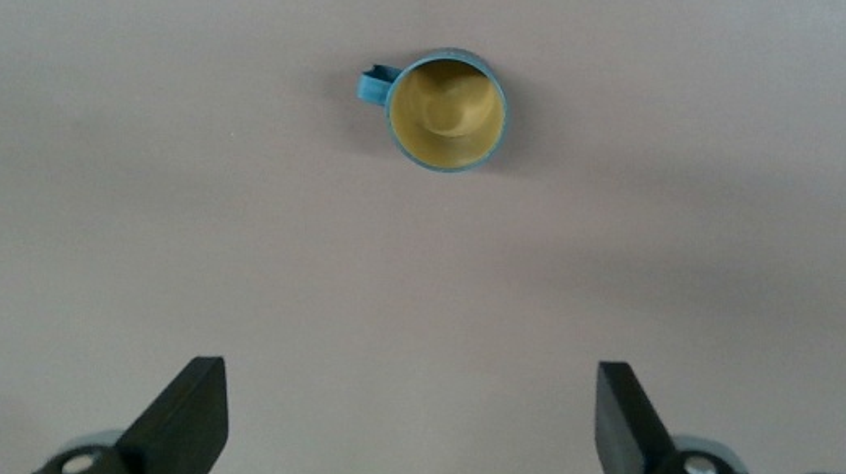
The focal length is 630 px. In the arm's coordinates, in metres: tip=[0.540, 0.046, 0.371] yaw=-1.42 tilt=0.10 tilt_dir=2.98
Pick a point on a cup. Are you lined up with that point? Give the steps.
Cup: pixel (445, 106)
Where the gripper would land: (454, 123)
Offset right in the image: about -0.007 m
Offset up in the image: about 0.013 m
Image right, in the arm's axes = (cos(yaw), sin(yaw)) = (cos(-1.42), sin(-1.42)) = (0.150, -0.989)
Image up, in the arm's axes = (-sin(yaw), cos(yaw)) = (0.989, 0.150)
Move = offset right * image right + offset up * image up = -0.007 * (0.150, -0.989) + 0.013 * (0.989, 0.150) = (0.012, 0.009) m
New position = tip + move = (0.540, 0.046) + (0.012, 0.009) = (0.552, 0.055) m
Length of the move = sqrt(0.012^2 + 0.009^2) = 0.015 m
Lined up (within 0.02 m)? 0.015 < 0.02, so yes
